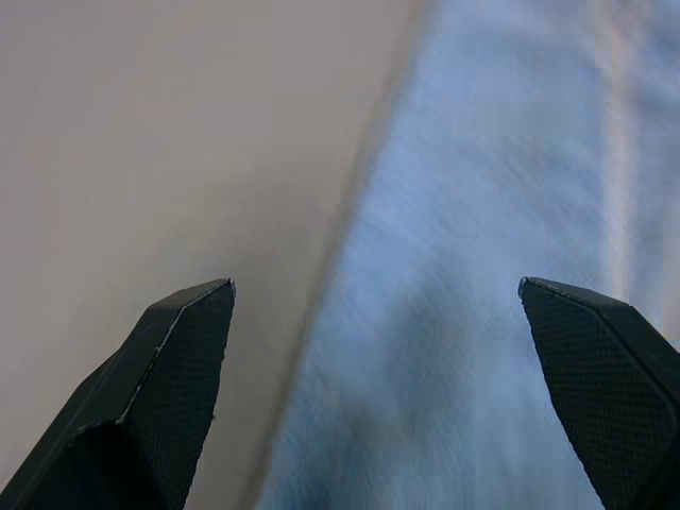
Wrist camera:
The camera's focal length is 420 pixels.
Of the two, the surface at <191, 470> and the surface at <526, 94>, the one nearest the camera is the surface at <191, 470>.
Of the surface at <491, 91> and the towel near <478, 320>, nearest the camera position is the towel near <478, 320>.
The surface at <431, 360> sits 149 mm from the camera.
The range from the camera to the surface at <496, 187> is 170 mm.
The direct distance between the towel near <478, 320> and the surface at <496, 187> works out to 56 mm.
